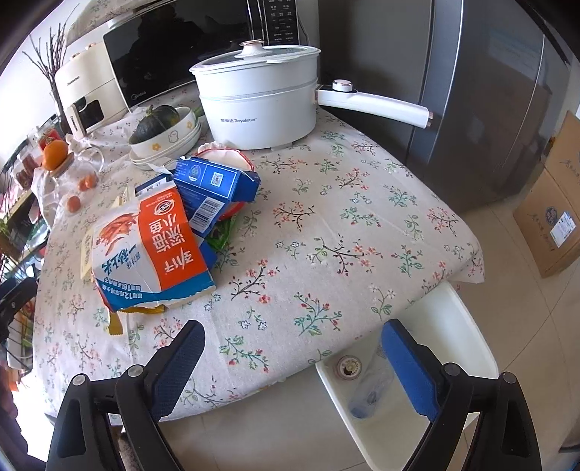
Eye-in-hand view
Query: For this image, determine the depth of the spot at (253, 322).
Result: About 22.1 cm
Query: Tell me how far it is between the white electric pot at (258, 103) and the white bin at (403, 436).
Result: About 71.3 cm
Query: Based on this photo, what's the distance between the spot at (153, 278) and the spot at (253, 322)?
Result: About 11.4 cm
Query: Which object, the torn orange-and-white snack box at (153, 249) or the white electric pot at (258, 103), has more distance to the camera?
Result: The white electric pot
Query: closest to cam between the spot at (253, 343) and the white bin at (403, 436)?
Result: The spot at (253, 343)
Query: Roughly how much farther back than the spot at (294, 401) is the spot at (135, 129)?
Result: About 7.7 cm
